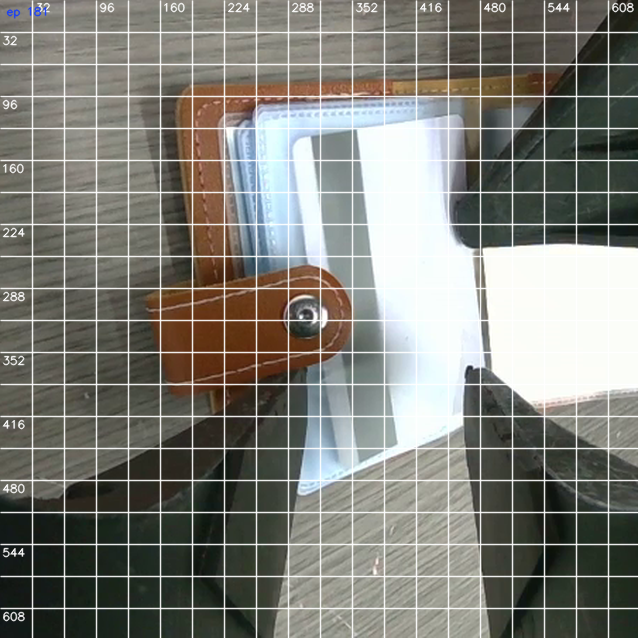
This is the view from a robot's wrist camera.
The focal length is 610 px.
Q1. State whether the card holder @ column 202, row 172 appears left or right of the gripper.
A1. left

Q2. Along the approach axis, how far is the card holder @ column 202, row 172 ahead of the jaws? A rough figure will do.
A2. 2 cm

